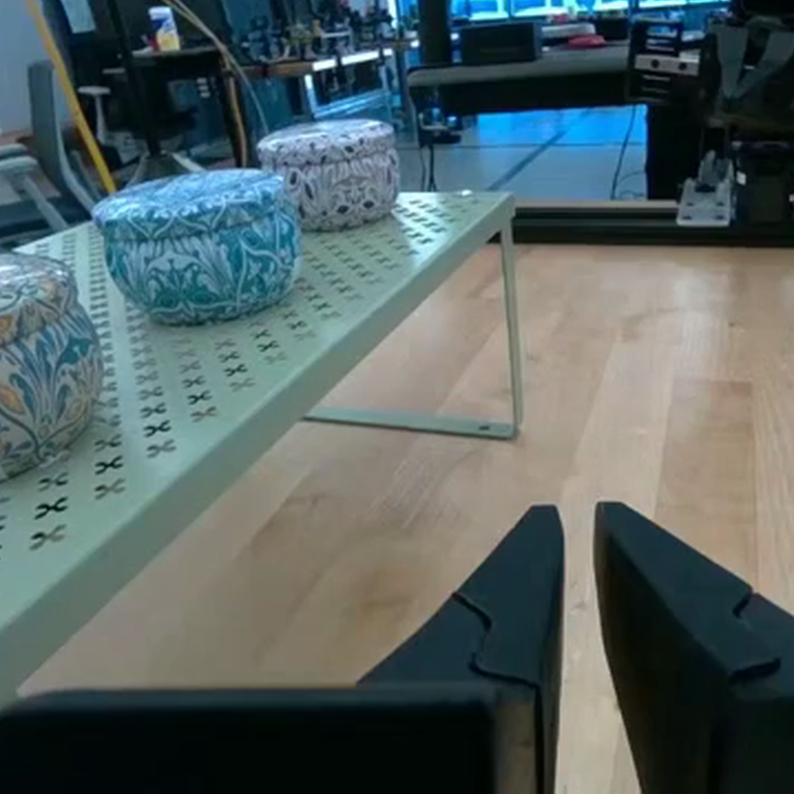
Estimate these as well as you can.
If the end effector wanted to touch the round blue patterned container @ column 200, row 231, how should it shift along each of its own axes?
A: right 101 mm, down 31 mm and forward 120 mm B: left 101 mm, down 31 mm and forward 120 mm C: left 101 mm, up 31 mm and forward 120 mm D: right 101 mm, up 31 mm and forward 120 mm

C: left 101 mm, up 31 mm and forward 120 mm

